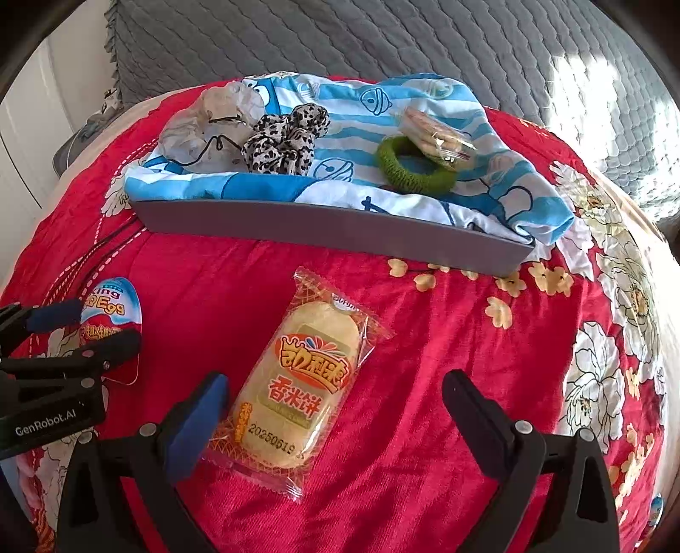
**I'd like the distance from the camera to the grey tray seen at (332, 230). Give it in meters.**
about 0.15 meters

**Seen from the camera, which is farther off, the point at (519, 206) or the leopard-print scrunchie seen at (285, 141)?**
the leopard-print scrunchie seen at (285, 141)

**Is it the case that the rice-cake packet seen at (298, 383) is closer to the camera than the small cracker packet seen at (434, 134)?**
yep

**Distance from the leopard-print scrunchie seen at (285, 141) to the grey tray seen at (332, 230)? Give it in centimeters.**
about 10 centimeters

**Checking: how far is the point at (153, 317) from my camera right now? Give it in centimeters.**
about 14 centimeters

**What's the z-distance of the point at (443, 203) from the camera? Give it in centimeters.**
about 14 centimeters

